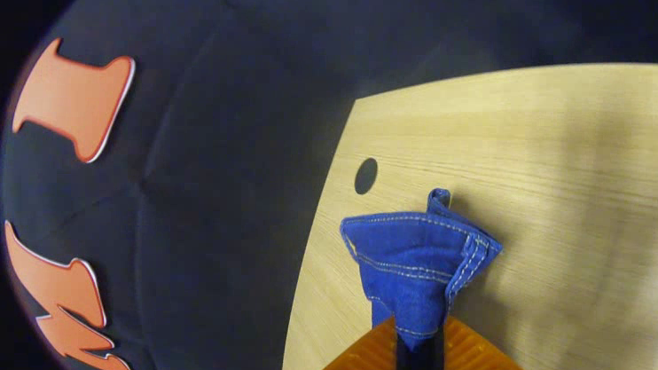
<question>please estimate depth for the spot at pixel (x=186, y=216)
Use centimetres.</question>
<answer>About 41.1cm from the camera.</answer>
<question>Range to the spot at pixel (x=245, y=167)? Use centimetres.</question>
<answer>Its depth is about 45.5cm.</answer>
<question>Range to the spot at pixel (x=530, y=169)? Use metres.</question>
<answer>The camera is 0.173m from the spot at pixel (x=530, y=169).</answer>
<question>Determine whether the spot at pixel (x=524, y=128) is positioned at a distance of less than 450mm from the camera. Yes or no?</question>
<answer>Yes</answer>
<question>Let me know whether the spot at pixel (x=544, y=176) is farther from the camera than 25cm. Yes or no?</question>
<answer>No</answer>
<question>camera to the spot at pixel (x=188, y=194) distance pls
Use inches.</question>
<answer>The depth is 16.0in.</answer>
